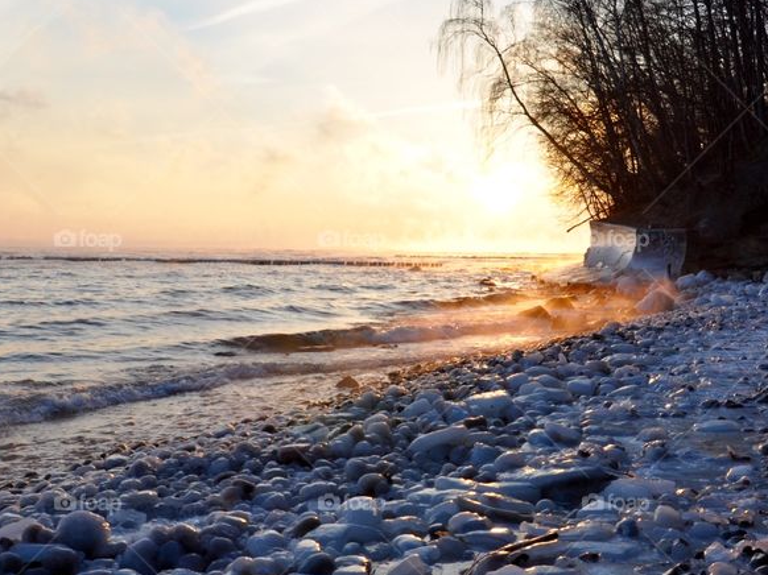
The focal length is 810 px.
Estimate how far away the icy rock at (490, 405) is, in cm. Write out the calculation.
Edge pixels: (467, 408), (513, 402)
Actual size ≈ 34.6 cm
Size in the image = √((513 - 467)² + (408 - 402)²) = 46 px
Depth = focal length × actual size / size in the image = 810 × 34.6 / 46 = 609.3 cm
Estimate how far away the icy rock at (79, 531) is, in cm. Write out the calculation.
Edge pixels: (59, 521), (109, 543)
Actual size ≈ 25.4 cm
Size in the image = √((109 - 59)² + (543 - 521)²) = 55 px
Depth = focal length × actual size / size in the image = 810 × 25.4 / 55 = 374.1 cm
